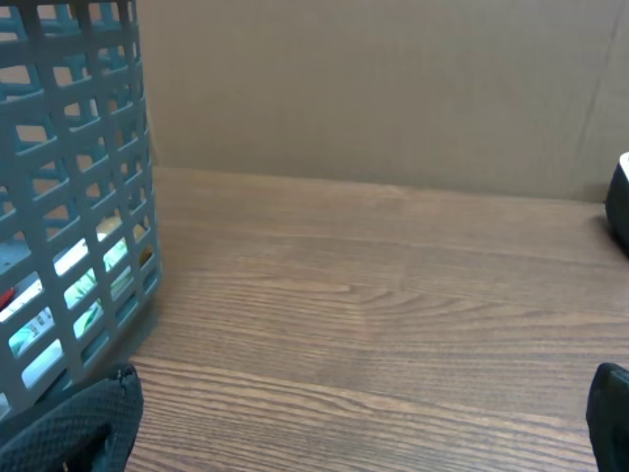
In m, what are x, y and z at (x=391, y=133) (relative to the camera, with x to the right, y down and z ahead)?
(0.110, -0.146, 0.597)

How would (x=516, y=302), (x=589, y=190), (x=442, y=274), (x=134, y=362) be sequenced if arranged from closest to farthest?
(x=134, y=362) → (x=516, y=302) → (x=442, y=274) → (x=589, y=190)

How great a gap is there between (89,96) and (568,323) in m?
0.387

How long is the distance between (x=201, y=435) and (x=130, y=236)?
0.460 feet

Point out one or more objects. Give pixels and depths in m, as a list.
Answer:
- basket wall (43,197): 0.220 m

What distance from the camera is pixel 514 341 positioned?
13.11 inches

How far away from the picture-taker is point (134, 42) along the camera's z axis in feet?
0.913

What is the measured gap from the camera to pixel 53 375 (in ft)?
0.801

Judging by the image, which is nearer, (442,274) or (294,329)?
(294,329)

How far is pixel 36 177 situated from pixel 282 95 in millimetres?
433

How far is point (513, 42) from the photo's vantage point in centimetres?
49.5

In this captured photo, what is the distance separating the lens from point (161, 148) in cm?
73.1

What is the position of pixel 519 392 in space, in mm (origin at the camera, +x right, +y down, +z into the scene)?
(147, 112, 290)

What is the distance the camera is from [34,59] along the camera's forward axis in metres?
0.205

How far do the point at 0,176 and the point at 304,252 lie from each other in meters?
0.299

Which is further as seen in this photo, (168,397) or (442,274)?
(442,274)

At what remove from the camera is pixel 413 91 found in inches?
22.02

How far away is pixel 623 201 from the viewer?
0.439 meters
